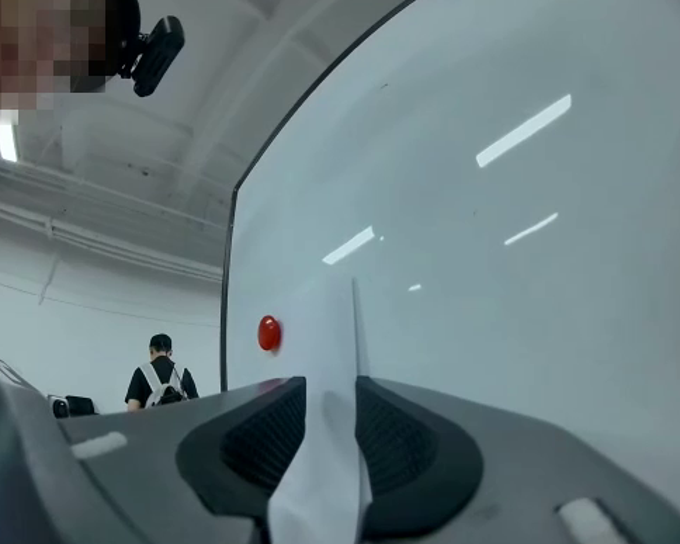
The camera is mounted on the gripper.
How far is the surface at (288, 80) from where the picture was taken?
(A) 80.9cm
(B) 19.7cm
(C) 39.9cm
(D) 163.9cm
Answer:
D
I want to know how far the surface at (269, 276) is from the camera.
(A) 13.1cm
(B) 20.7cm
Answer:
B
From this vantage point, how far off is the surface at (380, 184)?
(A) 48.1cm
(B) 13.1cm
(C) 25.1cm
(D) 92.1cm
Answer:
B
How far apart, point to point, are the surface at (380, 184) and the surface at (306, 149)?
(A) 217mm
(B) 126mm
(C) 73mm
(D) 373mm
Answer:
B
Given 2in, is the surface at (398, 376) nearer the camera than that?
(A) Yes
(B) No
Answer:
B
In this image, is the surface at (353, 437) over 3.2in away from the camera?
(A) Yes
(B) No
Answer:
A
